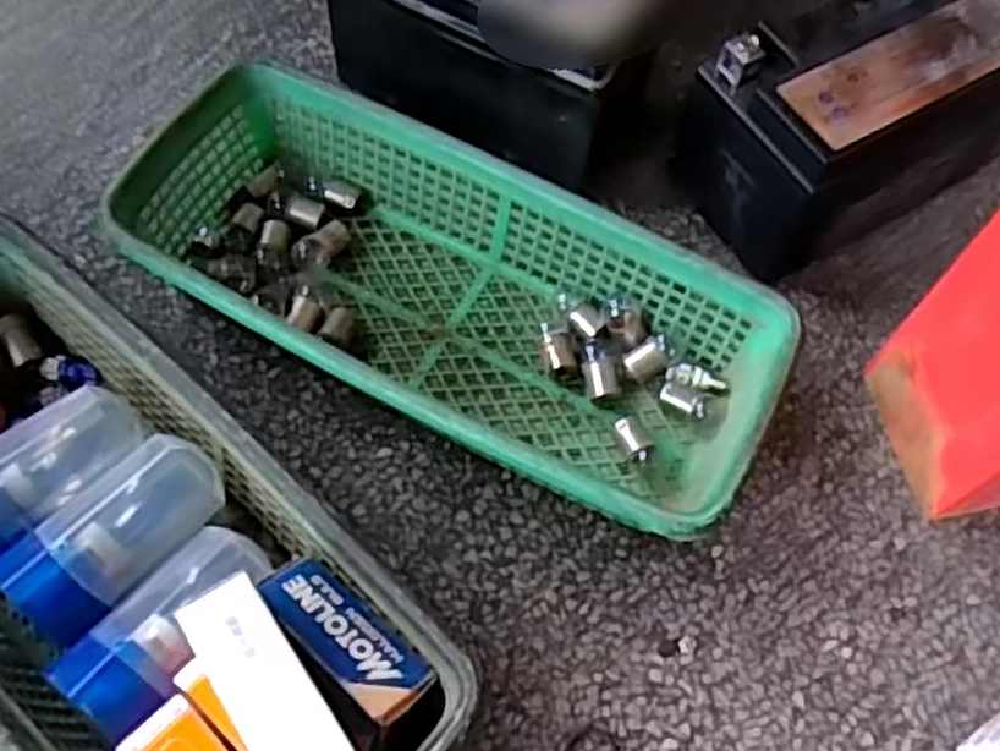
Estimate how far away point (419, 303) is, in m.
0.398
